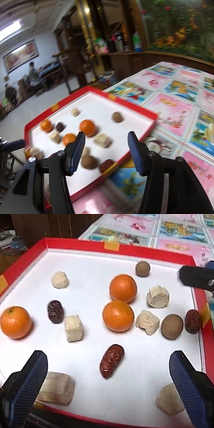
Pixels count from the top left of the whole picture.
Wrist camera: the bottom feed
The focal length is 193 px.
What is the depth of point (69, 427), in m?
0.134
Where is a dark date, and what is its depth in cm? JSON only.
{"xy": [55, 310], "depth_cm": 20.2}
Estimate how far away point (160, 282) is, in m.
0.271
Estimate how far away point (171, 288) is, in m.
0.259
